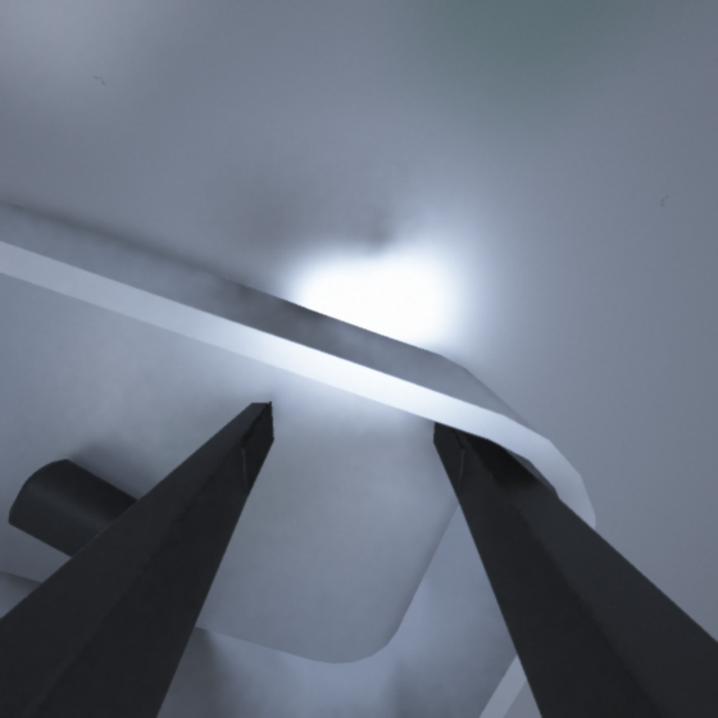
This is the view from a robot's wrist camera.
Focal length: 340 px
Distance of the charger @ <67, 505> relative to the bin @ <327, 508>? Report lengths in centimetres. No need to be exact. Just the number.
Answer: 10
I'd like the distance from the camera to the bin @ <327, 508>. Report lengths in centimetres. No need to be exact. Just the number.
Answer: 15
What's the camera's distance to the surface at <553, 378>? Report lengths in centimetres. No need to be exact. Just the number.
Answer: 14
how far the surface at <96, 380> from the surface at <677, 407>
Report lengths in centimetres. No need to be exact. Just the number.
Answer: 25
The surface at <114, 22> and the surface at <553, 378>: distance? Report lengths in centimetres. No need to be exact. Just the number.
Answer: 21
